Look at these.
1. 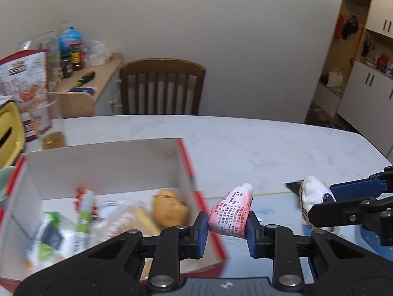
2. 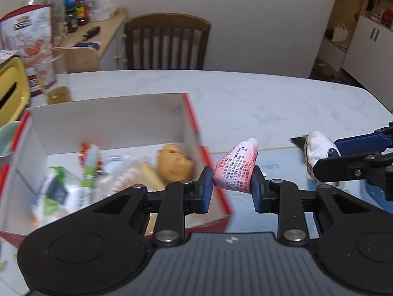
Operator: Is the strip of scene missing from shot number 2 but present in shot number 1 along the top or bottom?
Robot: top
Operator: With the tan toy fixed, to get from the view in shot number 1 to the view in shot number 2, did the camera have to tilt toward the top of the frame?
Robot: no
